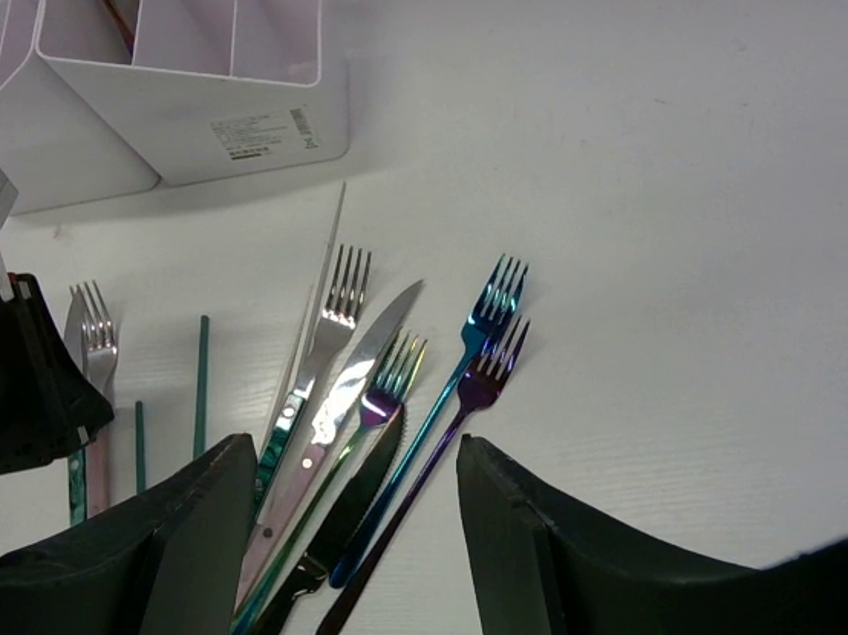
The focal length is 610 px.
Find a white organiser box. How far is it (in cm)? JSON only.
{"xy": [230, 87], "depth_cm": 35.2}
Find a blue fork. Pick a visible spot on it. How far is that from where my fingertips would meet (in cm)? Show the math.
Where the fingertips would meet: pixel (353, 449), depth ≈ 14.9 cm
Blue fork: pixel (496, 306), depth ≈ 35.5 cm
Ahead = object depth - fingertip depth = 35.5 - 14.9 = 20.6 cm
Right of the fingertips ≈ 8.5 cm
Down from the fingertips ≈ -5.5 cm
Straight-line distance = √(ahead² + right² + down²) = √(20.6² + 8.5² + (-5.5)²) = 23.0 cm
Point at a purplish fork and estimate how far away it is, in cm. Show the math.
Location: (482, 383)
Edge pixels: (317, 632), (518, 330)
Span in pixels = √((518 - 317)² + (632 - 330)²) = 363 px
Actual span ≈ 20.4 cm
Distance = focal length × actual span / span in pixels = 610 × 20.4 / 363 = 34.3 cm
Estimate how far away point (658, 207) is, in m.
0.353
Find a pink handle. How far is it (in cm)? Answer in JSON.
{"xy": [264, 539], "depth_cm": 34.9}
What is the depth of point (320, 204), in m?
0.413
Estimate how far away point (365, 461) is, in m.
0.349
